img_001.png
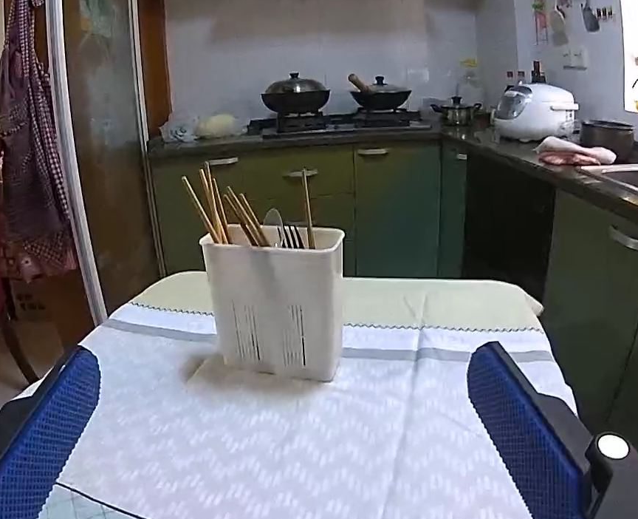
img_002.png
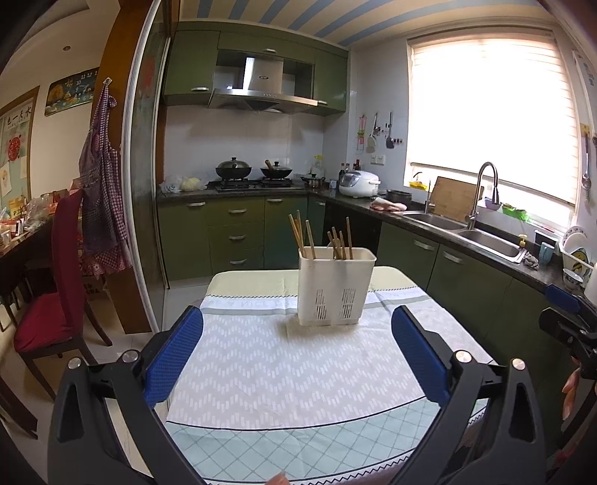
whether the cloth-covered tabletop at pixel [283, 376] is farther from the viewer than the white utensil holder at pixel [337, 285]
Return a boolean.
False
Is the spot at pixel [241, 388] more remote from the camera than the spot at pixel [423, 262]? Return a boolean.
False
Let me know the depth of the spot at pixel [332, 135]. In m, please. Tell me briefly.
Roughly 2.32 m.
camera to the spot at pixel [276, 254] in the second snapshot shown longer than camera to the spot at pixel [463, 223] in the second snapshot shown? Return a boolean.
True
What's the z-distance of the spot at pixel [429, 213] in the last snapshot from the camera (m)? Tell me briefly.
About 1.39 m from the camera.
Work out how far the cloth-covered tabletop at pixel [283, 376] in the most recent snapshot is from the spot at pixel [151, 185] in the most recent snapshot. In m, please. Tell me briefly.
About 1.66 m, straight-line.
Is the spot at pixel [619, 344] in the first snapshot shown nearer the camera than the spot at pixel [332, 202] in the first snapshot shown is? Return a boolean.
True
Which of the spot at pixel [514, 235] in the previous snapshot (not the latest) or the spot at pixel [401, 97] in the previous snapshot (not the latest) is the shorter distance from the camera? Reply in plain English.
Looks like the spot at pixel [514, 235] in the previous snapshot (not the latest).
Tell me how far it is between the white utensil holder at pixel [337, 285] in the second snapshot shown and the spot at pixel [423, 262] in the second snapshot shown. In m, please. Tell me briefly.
approx 0.82 m
